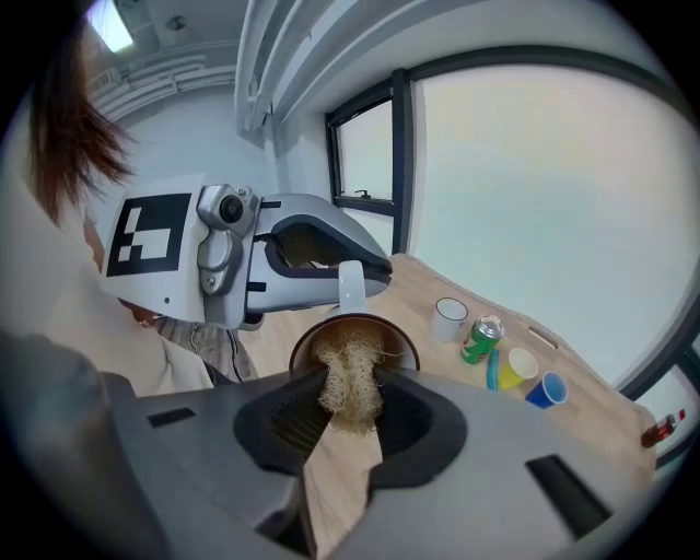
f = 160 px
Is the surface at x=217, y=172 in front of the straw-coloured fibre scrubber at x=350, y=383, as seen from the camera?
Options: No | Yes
No
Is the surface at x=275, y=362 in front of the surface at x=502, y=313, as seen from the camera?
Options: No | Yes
Yes
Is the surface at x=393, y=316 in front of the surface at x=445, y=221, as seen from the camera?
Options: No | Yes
Yes
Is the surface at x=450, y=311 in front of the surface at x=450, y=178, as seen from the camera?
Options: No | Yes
Yes
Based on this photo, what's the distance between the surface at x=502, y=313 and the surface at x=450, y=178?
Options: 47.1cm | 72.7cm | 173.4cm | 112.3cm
72.7cm
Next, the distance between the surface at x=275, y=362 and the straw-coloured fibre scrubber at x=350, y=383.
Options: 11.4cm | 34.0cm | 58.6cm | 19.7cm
34.0cm
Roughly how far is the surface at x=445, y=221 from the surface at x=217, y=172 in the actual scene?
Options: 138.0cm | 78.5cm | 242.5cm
242.5cm
